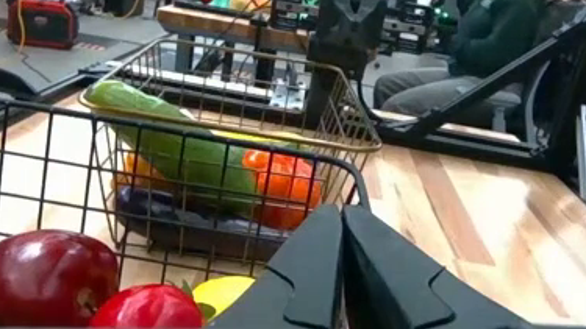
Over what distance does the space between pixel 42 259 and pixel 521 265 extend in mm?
410

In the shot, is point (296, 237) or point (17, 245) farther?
point (17, 245)

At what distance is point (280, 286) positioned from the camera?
0.230ft

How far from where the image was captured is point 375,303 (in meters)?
0.077

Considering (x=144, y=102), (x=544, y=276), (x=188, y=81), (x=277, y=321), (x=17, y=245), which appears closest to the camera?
(x=277, y=321)

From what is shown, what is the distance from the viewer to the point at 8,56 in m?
3.577

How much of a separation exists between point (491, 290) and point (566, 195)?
1.030ft

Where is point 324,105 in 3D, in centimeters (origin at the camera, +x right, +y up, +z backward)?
(4.4, 8.4, -71.2)

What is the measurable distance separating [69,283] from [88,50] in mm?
4150

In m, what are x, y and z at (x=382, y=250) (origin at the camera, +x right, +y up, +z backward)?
(0.014, -0.014, -0.082)

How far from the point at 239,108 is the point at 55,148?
288 millimetres

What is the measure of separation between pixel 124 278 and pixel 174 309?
139 mm

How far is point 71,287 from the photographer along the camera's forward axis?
0.275 meters

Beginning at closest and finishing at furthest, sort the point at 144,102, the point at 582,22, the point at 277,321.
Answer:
1. the point at 277,321
2. the point at 144,102
3. the point at 582,22

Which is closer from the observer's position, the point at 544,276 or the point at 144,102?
the point at 144,102

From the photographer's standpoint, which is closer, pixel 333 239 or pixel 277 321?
pixel 277 321

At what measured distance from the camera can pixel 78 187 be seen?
0.477 meters

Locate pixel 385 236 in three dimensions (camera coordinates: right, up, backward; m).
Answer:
(0.016, -0.012, -0.088)

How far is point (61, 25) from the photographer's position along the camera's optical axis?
395.2 cm

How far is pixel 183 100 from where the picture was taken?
765 millimetres

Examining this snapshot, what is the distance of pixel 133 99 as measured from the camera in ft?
1.146

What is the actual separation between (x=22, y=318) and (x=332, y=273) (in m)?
0.249

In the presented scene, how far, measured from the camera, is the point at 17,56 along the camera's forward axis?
3.609 meters
